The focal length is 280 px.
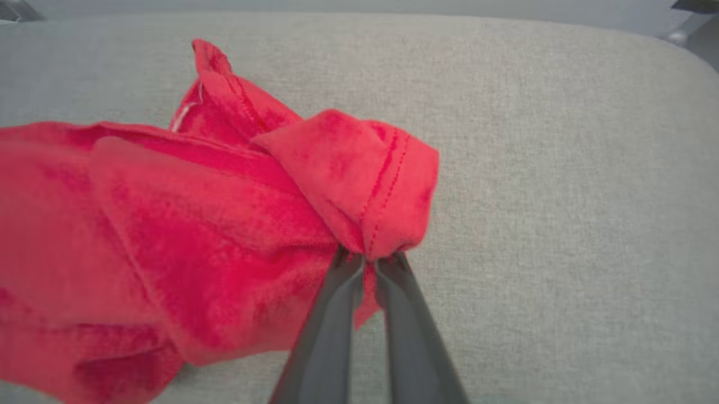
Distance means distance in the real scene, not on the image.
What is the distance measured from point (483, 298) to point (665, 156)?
17.2 centimetres

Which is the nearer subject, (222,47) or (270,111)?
(270,111)

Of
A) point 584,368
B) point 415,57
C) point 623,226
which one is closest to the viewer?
point 584,368

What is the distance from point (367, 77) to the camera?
8.18 inches

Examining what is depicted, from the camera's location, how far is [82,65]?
0.222 meters

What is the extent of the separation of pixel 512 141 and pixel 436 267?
0.336ft

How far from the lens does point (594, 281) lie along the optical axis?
0.154 metres

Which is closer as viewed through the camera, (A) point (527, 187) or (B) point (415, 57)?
(A) point (527, 187)

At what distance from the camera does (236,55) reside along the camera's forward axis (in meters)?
0.221

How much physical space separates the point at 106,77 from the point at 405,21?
255 mm

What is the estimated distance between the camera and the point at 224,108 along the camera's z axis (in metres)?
0.167

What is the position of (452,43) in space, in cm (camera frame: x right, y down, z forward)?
(7.7, -12.9, 22.3)

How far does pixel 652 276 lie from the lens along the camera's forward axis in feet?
0.510

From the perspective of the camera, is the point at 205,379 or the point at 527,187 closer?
the point at 205,379

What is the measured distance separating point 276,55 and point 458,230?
0.194m

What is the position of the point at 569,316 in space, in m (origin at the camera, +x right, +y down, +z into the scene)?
(0.117, 0.064, 0.148)

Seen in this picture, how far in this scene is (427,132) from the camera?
0.615ft

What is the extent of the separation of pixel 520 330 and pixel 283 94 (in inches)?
8.40

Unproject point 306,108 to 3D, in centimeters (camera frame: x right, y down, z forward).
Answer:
(-3.7, -6.6, 19.7)

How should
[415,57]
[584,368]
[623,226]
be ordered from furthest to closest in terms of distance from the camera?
[415,57] → [623,226] → [584,368]

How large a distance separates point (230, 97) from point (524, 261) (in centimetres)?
19.9

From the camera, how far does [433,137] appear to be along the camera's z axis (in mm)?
185

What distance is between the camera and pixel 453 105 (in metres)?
0.196
